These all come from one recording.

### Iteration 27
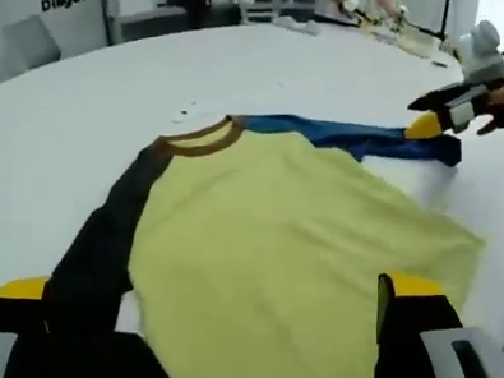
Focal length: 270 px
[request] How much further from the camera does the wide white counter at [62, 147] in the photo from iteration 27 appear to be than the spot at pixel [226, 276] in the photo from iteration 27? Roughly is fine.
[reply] 11 cm.

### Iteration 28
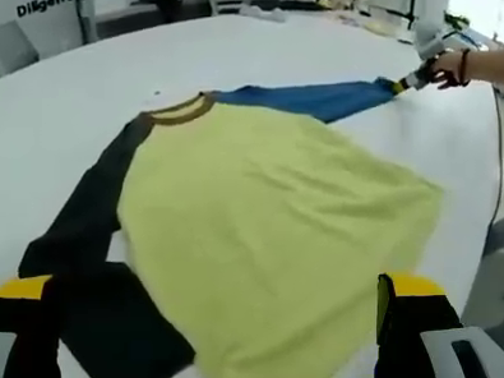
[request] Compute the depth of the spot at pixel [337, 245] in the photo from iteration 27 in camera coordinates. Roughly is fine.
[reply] 27 cm.
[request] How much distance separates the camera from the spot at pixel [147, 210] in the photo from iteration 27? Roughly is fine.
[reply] 28 cm.
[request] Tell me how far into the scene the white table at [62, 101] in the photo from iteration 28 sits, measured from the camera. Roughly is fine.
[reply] 45 cm.
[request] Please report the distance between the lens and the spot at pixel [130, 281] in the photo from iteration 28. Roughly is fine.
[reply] 22 cm.
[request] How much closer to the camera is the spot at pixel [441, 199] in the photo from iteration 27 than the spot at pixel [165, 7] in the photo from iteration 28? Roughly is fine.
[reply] 139 cm.
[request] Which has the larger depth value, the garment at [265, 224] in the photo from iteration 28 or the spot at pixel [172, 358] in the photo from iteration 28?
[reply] The garment at [265, 224] in the photo from iteration 28.
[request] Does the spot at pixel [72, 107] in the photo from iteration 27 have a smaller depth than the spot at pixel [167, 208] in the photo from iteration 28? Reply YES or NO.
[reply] NO.
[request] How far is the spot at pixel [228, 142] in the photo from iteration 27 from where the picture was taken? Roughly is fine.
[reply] 38 cm.
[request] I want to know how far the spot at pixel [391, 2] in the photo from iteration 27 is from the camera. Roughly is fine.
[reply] 116 cm.
